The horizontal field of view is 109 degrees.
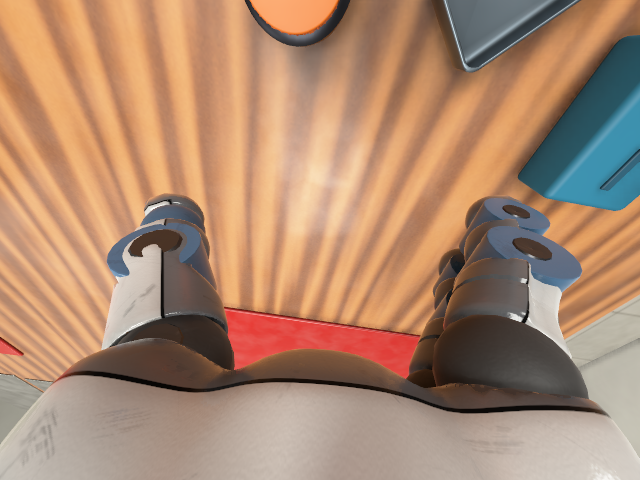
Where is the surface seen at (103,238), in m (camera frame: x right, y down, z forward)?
(-0.329, -0.002, 0.350)

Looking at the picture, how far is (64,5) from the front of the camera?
0.619 feet

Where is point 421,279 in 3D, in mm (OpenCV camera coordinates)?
(160, 62, 365)

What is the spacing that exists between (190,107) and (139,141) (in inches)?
3.06

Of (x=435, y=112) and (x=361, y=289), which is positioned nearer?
(x=435, y=112)

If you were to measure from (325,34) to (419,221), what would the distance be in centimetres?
22.2

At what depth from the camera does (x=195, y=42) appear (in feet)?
0.651

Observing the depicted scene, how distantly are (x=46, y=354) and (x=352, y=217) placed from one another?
37.06 inches

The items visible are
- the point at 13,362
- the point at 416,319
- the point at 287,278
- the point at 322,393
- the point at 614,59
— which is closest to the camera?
the point at 322,393

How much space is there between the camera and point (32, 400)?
3.077 ft

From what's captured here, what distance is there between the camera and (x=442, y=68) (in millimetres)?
199

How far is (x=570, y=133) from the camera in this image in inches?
7.96

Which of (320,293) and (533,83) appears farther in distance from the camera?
(320,293)

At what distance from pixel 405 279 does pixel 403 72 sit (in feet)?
0.898

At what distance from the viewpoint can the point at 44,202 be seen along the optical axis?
0.315 m

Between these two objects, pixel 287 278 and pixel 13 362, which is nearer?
pixel 287 278

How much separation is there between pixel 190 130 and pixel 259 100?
84mm

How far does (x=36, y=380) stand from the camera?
30.67 inches

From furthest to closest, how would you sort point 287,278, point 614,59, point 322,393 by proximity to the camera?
point 287,278 > point 614,59 > point 322,393

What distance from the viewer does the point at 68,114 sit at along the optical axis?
0.792 feet

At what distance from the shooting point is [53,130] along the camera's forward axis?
25.3 cm

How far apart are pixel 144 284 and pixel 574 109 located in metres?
0.330

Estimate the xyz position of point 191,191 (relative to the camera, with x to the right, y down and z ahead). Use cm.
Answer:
(-16.2, -6.1, 29.0)
